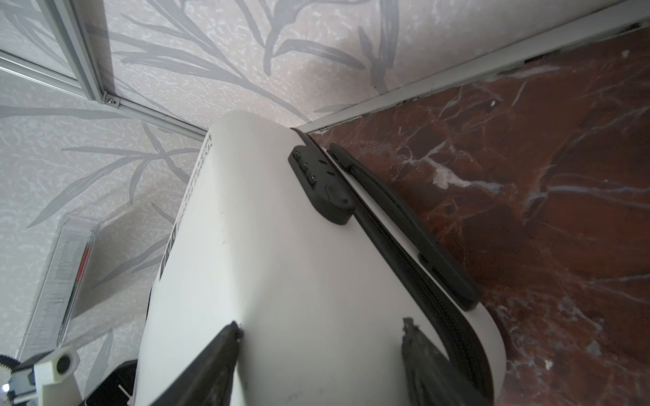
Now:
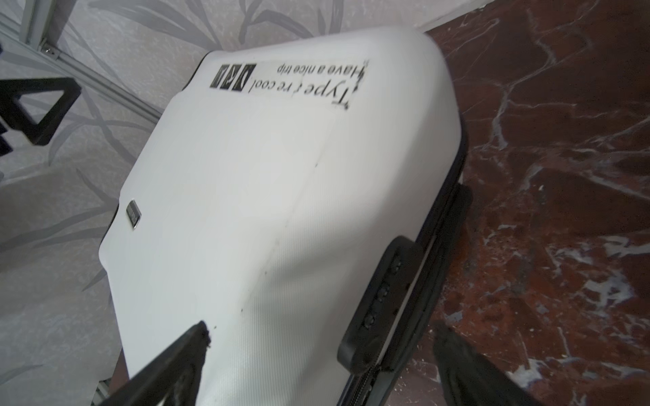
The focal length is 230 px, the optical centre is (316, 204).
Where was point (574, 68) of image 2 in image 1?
out of view
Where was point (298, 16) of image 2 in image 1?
[331, 40]
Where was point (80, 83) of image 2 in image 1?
[142, 122]
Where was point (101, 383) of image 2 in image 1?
hidden
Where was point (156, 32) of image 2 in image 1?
[184, 75]
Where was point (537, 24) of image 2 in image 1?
out of view
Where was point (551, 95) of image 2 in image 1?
out of view
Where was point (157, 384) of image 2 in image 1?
on the gripper
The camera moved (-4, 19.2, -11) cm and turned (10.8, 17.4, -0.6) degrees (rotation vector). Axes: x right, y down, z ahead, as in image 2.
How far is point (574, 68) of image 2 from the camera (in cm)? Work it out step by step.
Match in image 1: out of view, so can't triangulate
Depth ≈ 25.2 cm
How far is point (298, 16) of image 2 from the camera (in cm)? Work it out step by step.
Match in image 1: (331, 40)
Lens distortion: small, but non-square pixels can throw off triangulation
Depth ≈ 43.4 cm
